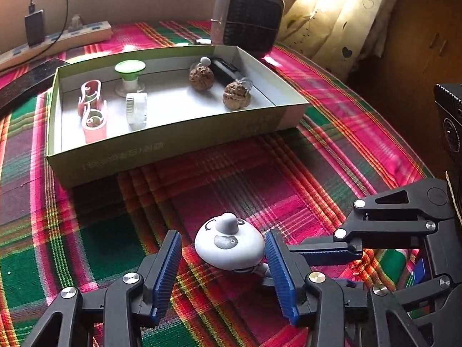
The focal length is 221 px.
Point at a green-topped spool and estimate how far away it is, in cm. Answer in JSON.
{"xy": [129, 75], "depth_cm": 19.4}
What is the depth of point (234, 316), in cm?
11.2
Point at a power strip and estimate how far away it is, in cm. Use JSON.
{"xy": [55, 49], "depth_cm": 25.8}
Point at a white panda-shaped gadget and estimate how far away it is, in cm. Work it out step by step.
Location: (228, 251)
Opposite edges: (229, 271), (238, 217)
Apparent size = √((238 − 229)² + (271 − 217)²) = 55 px
Actual size ≈ 3.0 cm
Distance = focal length × actual size / apparent size = 221 × 3.0 / 55 = 12.1 cm
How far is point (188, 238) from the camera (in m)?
0.14
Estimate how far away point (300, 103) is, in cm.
20.6
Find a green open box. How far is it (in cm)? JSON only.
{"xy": [169, 147], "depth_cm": 16.0}
